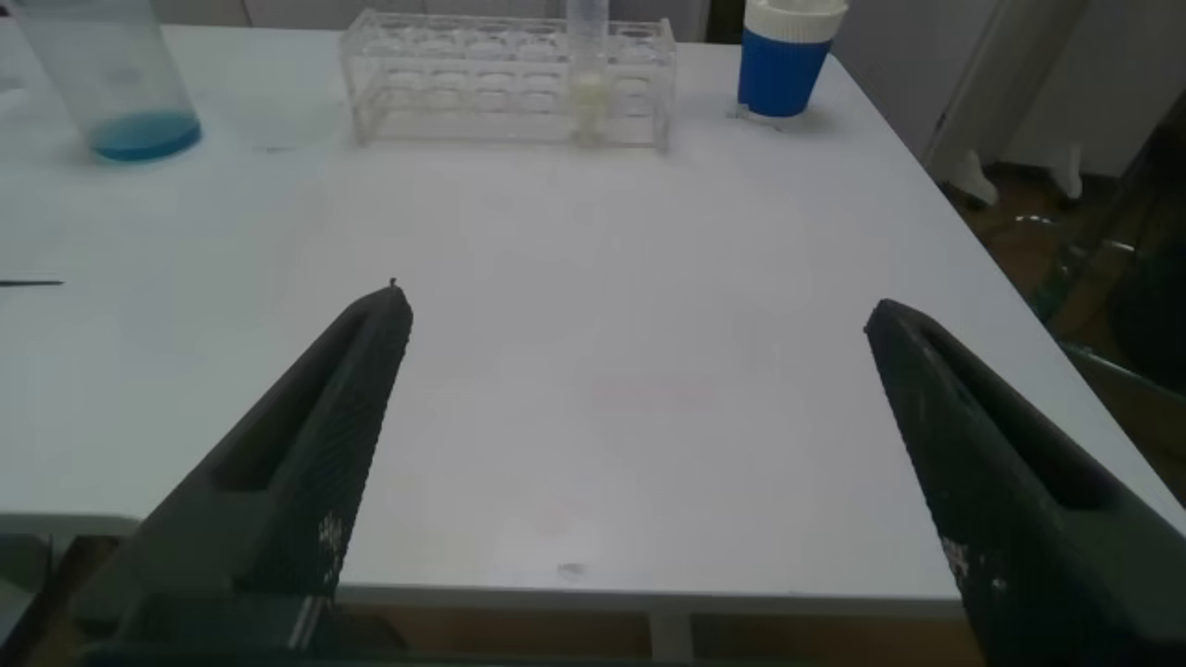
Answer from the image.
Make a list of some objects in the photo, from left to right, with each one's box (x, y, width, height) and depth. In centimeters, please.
1. clear plastic beaker: [9, 0, 193, 161], 39.0 cm
2. clear test tube rack: [341, 9, 335, 141], 47.2 cm
3. clear test tube: [567, 0, 43, 145], 43.6 cm
4. blue and white cup: [738, 0, 111, 124], 45.5 cm

